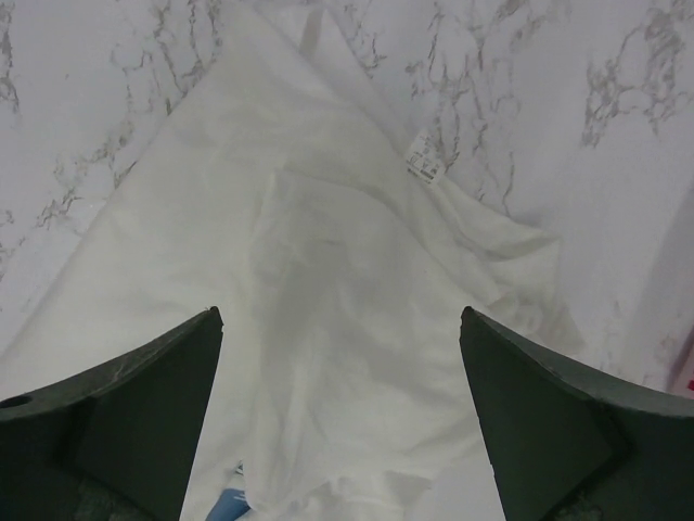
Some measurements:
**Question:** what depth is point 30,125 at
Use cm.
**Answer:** Around 20.3 cm

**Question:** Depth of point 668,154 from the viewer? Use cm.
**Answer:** Around 26.6 cm

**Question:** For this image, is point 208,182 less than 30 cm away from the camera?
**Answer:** Yes

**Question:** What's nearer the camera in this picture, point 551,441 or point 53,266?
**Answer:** Point 551,441

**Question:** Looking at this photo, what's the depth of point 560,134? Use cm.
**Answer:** Around 25.1 cm

